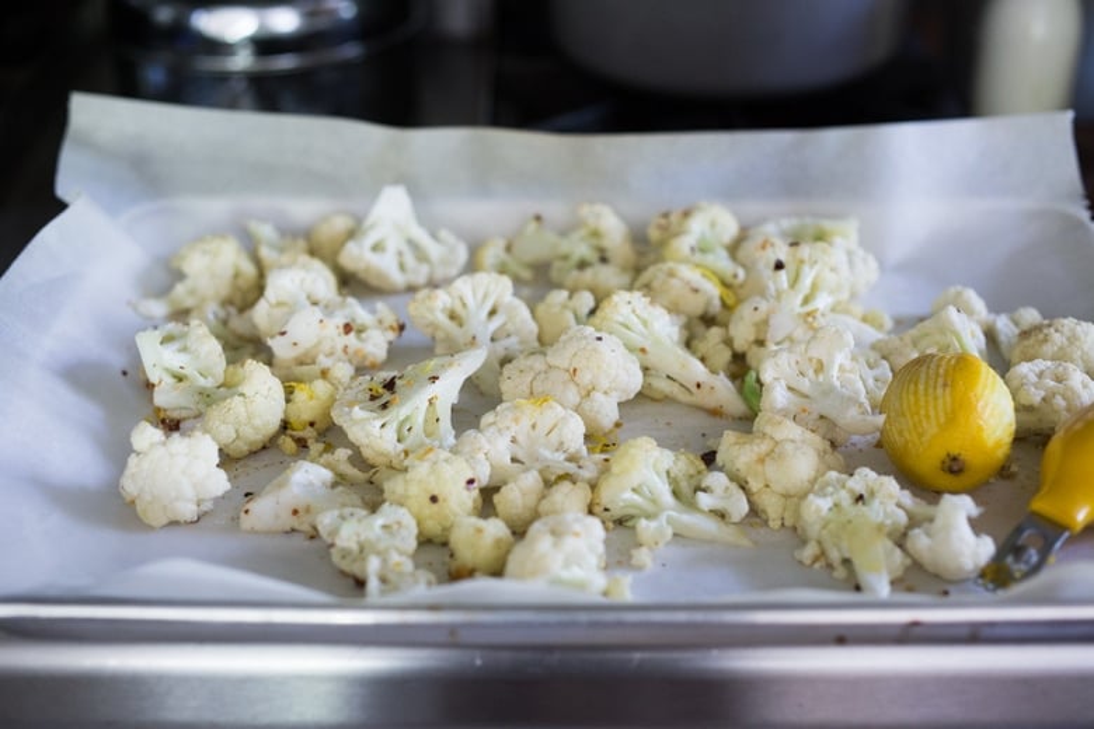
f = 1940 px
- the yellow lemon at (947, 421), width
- 0.06 metres.
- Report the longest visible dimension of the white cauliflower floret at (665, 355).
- 0.08 metres.
